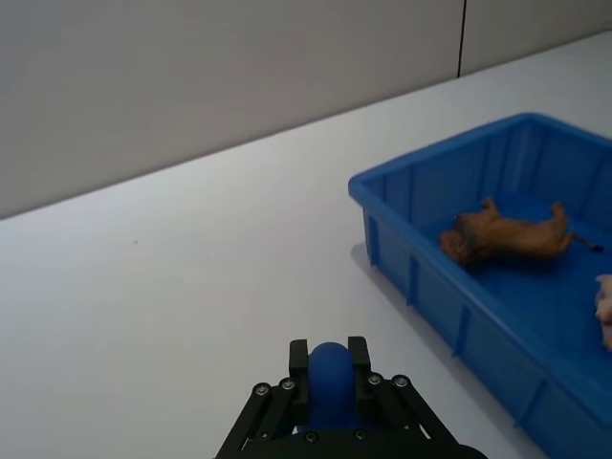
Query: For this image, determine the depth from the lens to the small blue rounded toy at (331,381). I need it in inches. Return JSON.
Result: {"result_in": 6.0}
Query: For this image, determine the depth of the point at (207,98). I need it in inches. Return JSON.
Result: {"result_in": 17.5}
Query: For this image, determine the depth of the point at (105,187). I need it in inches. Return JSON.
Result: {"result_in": 17.2}
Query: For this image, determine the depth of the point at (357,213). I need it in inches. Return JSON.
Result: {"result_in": 13.5}
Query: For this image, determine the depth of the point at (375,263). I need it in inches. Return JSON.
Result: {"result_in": 11.1}
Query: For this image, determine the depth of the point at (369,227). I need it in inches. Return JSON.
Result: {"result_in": 10.1}
